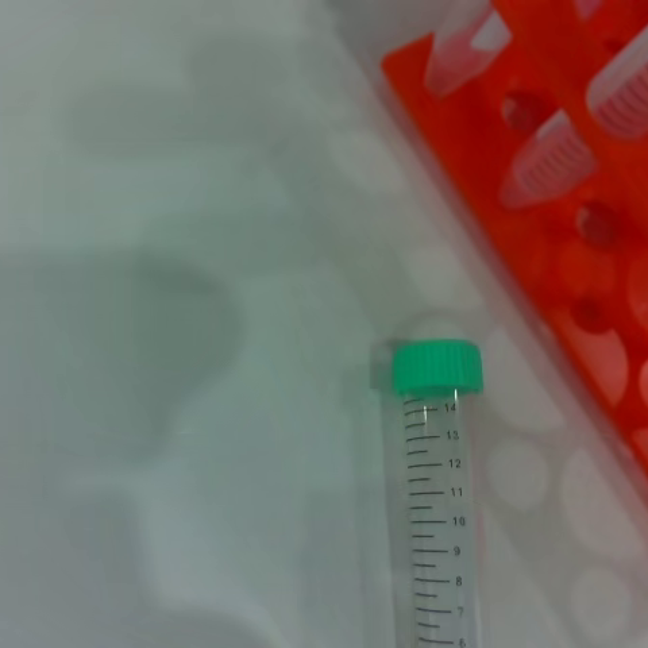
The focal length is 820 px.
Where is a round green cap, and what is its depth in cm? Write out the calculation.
Position in the image: (431, 367)
Edges: (393, 368), (481, 368)
Apparent size = 481 − 393 = 88 px
True size ≈ 1.9 cm
Distance = focal length × true size / apparent size = 820 × 1.9 / 88 = 17.7 cm
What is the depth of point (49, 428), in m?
0.18
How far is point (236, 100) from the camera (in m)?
0.21
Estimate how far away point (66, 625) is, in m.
0.17
